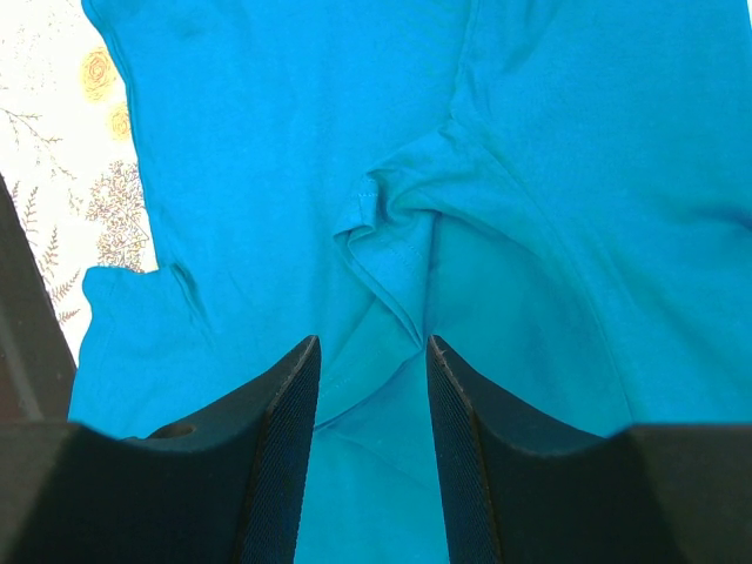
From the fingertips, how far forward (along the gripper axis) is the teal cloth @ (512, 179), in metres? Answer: 0.092 m.
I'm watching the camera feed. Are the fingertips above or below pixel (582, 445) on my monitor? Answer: Above.
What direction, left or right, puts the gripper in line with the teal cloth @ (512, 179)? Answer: Right.
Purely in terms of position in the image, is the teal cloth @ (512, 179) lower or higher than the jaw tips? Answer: Higher.
